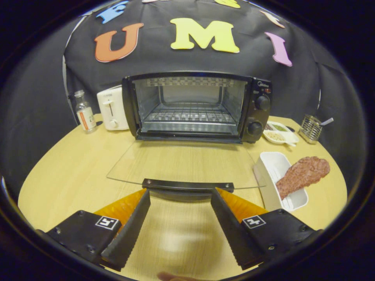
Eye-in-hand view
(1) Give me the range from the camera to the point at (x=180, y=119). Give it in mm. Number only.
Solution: 335
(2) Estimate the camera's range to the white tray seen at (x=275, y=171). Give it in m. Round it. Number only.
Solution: 0.22
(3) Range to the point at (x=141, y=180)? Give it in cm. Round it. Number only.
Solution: 22
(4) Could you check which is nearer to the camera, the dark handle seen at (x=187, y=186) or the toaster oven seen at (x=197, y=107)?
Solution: dark handle
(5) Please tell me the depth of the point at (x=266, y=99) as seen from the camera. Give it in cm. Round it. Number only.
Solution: 22
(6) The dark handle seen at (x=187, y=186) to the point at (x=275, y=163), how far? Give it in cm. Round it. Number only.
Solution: 20
